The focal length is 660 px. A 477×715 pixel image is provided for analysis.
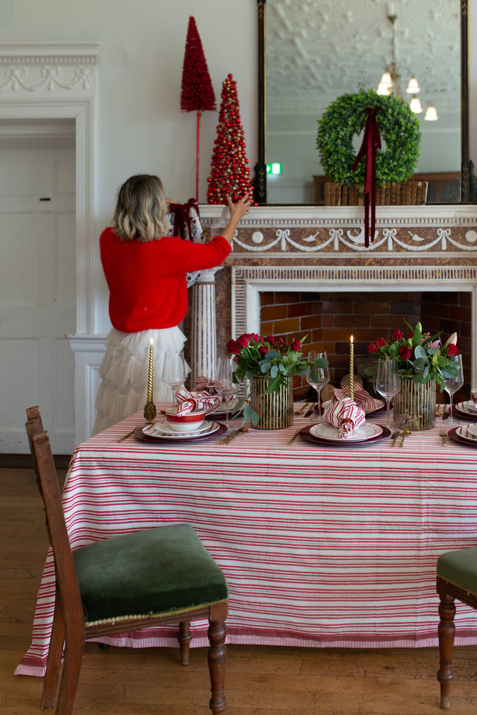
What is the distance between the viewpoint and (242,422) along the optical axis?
2180 mm

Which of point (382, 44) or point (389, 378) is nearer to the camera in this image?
point (389, 378)

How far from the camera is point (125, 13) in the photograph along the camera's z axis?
145 inches

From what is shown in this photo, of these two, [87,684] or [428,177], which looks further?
[428,177]

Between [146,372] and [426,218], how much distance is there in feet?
5.58

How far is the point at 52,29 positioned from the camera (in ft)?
12.2

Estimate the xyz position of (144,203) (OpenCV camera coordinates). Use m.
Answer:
(-0.39, -0.64, 2.74)

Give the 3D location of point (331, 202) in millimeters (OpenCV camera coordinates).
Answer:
(495, -826, 3518)

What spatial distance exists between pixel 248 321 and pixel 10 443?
6.15 ft

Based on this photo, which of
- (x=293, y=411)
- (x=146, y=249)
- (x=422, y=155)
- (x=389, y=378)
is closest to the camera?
(x=389, y=378)

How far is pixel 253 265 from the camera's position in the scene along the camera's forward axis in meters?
3.65

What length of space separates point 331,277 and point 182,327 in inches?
34.8

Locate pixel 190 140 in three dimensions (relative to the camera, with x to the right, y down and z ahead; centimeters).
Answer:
(-27, -121, 370)

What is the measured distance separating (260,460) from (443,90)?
2.58 metres

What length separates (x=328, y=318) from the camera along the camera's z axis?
4.21 m

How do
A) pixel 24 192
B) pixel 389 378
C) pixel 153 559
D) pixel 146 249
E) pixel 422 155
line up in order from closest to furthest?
pixel 153 559, pixel 389 378, pixel 146 249, pixel 422 155, pixel 24 192

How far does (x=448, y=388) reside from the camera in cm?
208

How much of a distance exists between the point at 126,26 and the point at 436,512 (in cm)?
317

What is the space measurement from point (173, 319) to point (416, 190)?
1.49 m

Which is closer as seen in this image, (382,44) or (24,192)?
(382,44)

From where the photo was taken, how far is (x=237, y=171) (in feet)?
11.4

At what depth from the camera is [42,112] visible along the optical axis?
3.76 metres

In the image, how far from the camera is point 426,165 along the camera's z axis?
3.51 meters
